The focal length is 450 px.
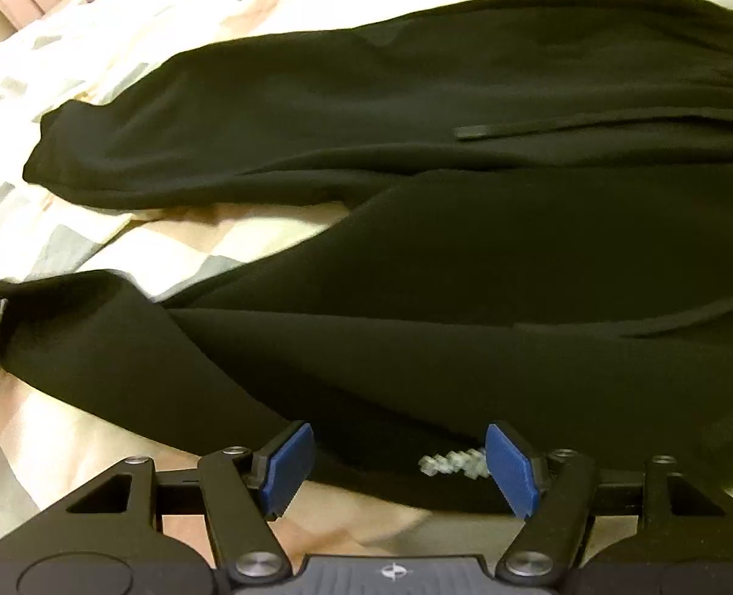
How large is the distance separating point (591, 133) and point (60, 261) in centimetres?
45.3

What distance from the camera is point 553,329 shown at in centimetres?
18.7

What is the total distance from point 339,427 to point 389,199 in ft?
0.371

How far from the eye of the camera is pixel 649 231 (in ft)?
0.640

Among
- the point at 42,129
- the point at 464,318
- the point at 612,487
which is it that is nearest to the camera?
the point at 612,487

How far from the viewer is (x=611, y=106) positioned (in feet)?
0.797

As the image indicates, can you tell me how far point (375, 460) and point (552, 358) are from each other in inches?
3.38

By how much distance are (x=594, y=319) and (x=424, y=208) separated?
9.6cm

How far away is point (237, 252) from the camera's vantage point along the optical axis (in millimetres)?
294

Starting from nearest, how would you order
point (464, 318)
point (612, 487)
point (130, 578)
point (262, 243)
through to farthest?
point (130, 578)
point (612, 487)
point (464, 318)
point (262, 243)

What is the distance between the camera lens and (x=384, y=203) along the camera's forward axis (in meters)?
0.226

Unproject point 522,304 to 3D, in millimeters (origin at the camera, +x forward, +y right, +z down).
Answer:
(203, 72, 3)

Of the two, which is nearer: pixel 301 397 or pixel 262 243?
pixel 301 397

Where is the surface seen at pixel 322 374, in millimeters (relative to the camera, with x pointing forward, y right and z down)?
(188, -19, 31)

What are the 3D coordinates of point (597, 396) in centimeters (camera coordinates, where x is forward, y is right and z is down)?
(16.4, 9.2, 3.9)

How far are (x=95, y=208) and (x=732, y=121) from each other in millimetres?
516

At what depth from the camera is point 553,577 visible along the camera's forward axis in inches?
1.99

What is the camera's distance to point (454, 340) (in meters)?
0.189

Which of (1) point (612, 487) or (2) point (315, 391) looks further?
(2) point (315, 391)

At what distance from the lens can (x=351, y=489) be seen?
0.191m

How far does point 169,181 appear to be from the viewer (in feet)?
1.091

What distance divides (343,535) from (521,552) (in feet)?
0.492

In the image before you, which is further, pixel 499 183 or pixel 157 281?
pixel 157 281
